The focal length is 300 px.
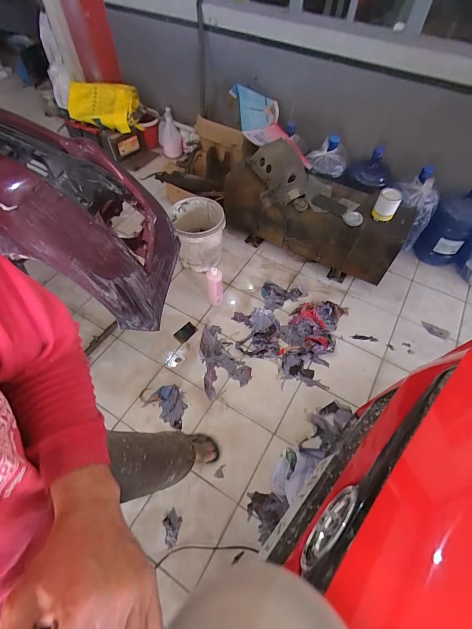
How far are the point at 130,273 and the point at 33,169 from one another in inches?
17.15

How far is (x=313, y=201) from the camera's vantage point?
5.124ft

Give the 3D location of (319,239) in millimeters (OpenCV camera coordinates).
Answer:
(443, -397, 1609)

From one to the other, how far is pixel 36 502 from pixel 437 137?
2.082 meters

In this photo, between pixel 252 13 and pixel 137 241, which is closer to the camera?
pixel 137 241

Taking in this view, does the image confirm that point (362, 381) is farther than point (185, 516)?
Yes

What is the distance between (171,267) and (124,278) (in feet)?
0.747

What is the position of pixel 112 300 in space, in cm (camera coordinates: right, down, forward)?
(-42.2, -4.8, 103.6)

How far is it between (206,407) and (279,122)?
1767 mm

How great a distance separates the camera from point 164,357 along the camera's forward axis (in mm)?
1443

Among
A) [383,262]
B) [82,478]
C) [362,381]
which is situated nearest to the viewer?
[82,478]

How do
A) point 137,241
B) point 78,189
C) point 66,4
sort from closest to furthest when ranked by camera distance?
point 78,189 → point 137,241 → point 66,4

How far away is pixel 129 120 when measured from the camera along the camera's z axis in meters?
2.024

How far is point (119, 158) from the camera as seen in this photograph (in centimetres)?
220.0

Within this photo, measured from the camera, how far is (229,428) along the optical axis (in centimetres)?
129.0

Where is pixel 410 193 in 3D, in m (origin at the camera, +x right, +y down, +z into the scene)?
(0.915, -0.637, 1.596)

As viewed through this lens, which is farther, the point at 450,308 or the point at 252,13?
the point at 450,308

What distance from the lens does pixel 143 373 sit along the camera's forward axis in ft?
4.614

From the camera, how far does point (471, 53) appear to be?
4.268 ft

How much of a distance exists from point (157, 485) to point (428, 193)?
5.997ft

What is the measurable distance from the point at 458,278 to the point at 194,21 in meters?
2.123

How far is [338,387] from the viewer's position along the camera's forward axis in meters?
1.396

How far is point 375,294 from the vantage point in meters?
1.664
